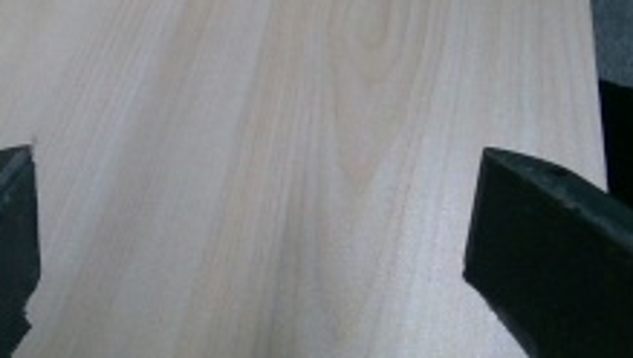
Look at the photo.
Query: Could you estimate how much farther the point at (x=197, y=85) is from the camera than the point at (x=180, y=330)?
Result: About 0.036 m.
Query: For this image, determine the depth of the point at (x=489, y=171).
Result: About 0.101 m.
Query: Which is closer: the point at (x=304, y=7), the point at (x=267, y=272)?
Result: The point at (x=267, y=272).
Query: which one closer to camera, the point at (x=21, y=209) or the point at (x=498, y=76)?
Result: The point at (x=21, y=209).
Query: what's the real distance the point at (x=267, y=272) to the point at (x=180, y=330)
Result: About 0.027 m.
